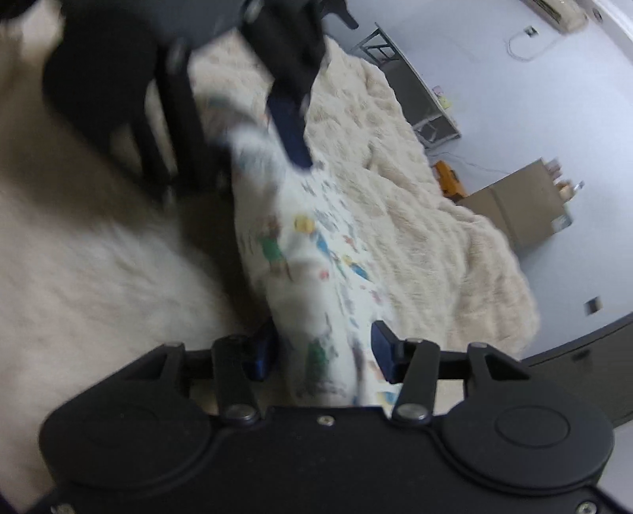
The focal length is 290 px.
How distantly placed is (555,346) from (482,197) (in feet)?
3.568

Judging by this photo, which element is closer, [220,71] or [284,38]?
[284,38]

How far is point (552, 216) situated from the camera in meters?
1.146

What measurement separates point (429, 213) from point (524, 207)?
1.041 m

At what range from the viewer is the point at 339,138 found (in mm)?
616

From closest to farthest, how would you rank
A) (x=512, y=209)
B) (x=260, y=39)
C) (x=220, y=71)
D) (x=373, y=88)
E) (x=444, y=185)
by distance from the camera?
(x=260, y=39) → (x=220, y=71) → (x=373, y=88) → (x=512, y=209) → (x=444, y=185)

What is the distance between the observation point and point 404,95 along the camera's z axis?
180.6 cm

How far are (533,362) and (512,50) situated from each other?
2.243m

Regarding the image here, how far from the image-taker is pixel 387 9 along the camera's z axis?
1.787 metres

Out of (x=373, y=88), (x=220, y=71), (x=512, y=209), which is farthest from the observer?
(x=512, y=209)

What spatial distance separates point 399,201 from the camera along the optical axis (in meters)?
0.555

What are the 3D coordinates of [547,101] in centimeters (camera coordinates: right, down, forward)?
(150.6, -108.0, 136.4)

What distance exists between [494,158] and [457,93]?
59.3 centimetres

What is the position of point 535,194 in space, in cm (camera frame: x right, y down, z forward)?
(105.6, -33.1, 119.9)

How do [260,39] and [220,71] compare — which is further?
[220,71]

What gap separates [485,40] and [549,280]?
186.2 centimetres

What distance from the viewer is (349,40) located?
199.4 cm

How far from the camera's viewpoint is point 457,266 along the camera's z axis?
1.780 ft

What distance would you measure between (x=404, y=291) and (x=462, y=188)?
1.614m

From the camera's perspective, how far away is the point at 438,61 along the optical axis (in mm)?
1839

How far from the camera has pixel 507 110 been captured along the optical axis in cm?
156.5

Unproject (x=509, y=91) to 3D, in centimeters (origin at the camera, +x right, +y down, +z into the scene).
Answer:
(128.9, -119.2, 153.4)
